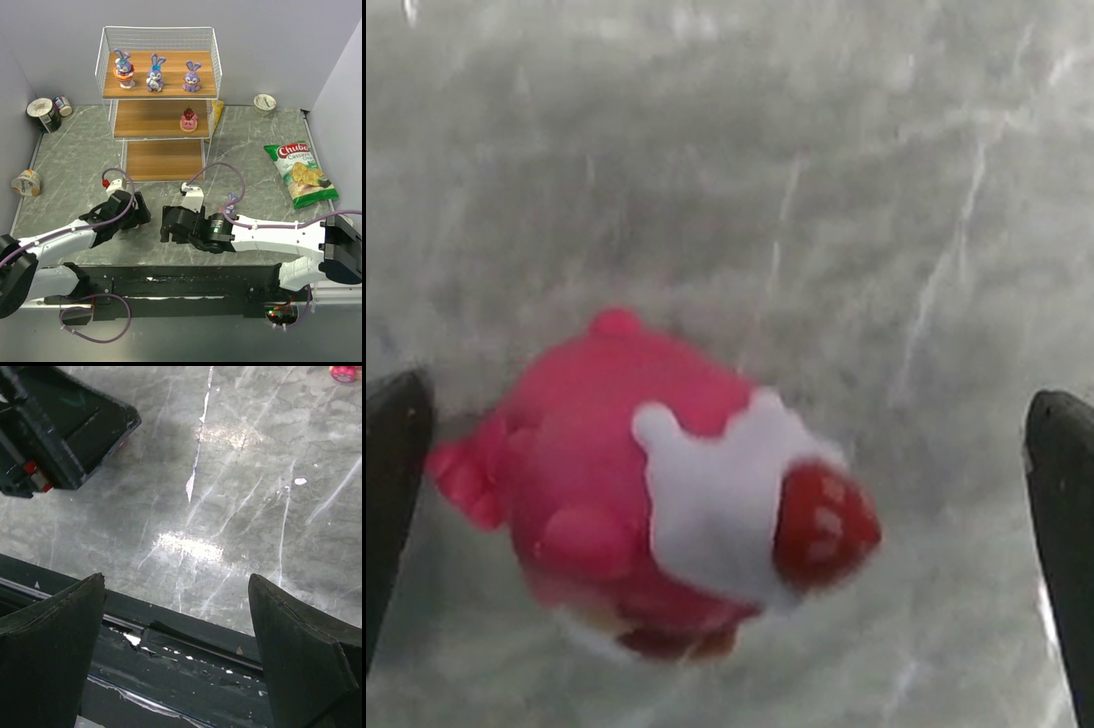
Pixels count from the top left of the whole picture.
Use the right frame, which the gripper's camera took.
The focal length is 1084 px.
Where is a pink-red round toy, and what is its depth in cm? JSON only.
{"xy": [643, 502], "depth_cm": 11.2}
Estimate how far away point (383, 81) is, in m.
0.145
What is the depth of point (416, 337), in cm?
15.2
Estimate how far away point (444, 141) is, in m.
0.149
